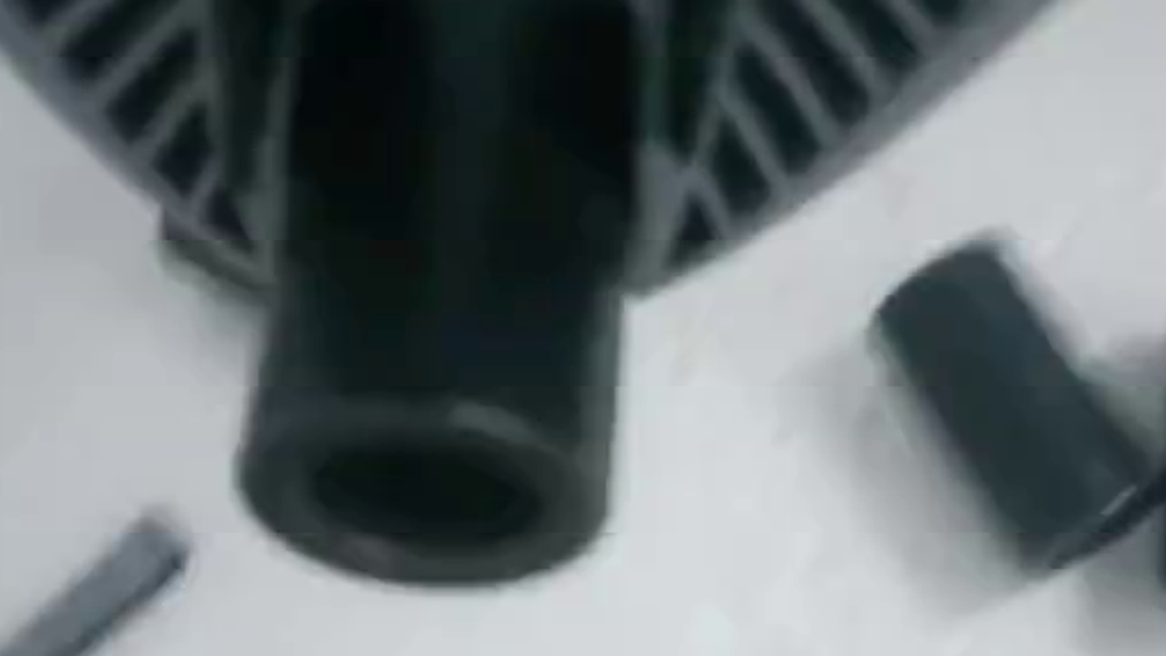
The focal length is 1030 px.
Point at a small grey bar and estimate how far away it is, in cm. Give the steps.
Pixel: (83, 609)
Edges: (62, 588), (104, 636)
Size in the image = sqrt((104 - 62)**2 + (636 - 588)**2) = 64 px
True size ~ 1.3 cm
Distance from the camera = focal length * true size / size in the image = 1030 * 1.3 / 64 = 20.9 cm
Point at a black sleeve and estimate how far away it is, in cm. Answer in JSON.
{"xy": [435, 403], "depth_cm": 6.2}
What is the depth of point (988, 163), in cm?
21.7
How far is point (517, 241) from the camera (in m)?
0.07
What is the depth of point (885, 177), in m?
0.22
